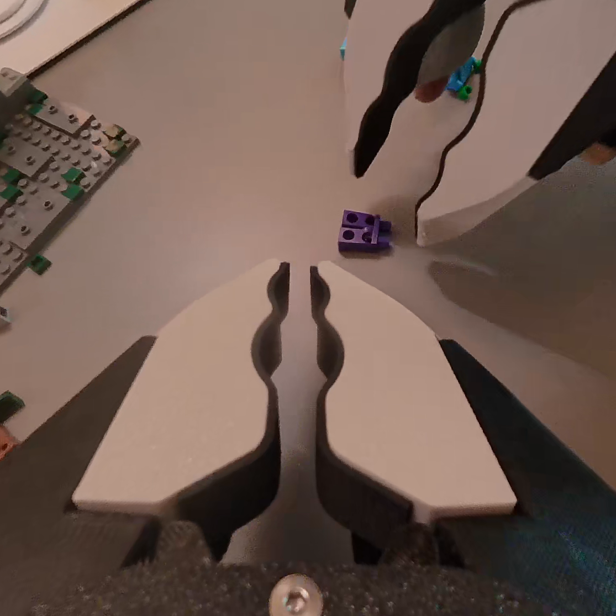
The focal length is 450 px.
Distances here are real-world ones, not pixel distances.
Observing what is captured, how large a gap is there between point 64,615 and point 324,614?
2.8 centimetres

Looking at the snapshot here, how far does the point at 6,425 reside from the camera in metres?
0.181

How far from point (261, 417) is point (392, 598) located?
0.034m

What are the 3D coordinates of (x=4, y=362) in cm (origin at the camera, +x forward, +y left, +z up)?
(19.2, 13.1, -2.3)

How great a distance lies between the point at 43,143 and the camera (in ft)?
0.779

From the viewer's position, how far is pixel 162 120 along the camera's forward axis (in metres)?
0.240

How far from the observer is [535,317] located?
0.550ft

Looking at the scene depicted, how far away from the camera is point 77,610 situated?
0.159 ft

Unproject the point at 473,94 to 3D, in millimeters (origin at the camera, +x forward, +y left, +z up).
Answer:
(216, -81, 105)

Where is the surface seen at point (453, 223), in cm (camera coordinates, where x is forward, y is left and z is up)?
(15.0, -4.9, 2.9)

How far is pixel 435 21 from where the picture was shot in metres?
0.127

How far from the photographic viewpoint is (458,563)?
59 mm

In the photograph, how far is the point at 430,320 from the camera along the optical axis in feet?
0.568

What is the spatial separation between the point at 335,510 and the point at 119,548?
0.111 ft

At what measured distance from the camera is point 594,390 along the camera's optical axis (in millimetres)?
155
